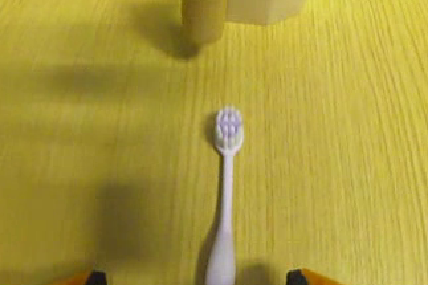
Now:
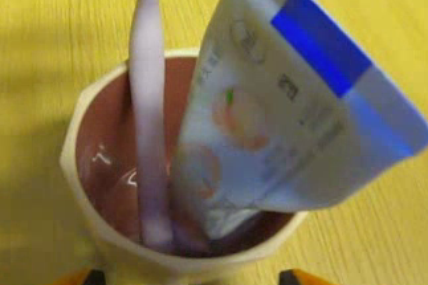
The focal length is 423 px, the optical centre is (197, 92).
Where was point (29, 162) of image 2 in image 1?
out of view
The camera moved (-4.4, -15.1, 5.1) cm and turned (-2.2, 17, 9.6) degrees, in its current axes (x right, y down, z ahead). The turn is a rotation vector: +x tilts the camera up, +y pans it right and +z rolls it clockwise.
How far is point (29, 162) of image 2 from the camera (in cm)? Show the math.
In image 1: out of view, so can't triangulate
Depth by eye ≈ 20.3 cm
